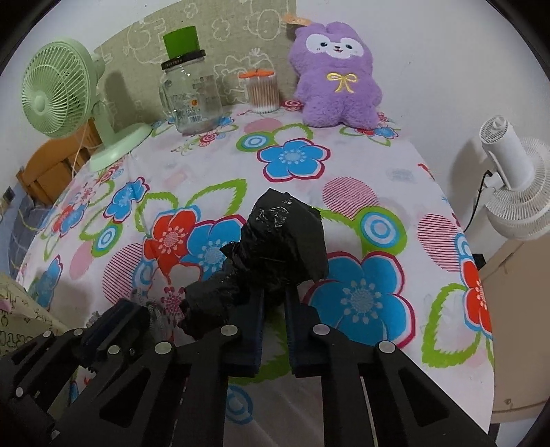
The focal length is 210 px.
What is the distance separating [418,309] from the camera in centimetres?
11.2

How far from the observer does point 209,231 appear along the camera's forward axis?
17.2 cm

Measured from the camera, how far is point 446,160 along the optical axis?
399 millimetres

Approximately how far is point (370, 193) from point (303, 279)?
11.9 cm

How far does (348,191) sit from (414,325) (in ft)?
0.421

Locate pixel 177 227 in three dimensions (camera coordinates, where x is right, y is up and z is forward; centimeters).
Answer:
(-8.7, 0.7, 17.9)

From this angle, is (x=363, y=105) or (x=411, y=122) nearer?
(x=363, y=105)

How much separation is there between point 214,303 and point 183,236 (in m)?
0.086

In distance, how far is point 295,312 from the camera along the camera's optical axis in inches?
3.55

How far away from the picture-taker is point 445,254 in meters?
0.133

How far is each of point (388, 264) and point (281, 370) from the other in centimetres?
10.2

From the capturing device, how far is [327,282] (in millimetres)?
135

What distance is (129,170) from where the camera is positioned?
0.270 m

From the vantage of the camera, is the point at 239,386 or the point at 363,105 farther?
the point at 363,105

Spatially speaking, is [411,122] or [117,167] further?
[411,122]

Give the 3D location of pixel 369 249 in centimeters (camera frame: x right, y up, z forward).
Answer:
(7.1, -1.0, 14.6)

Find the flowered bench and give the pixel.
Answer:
(378, 179)

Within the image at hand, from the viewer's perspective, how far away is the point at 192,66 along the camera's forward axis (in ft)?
0.709
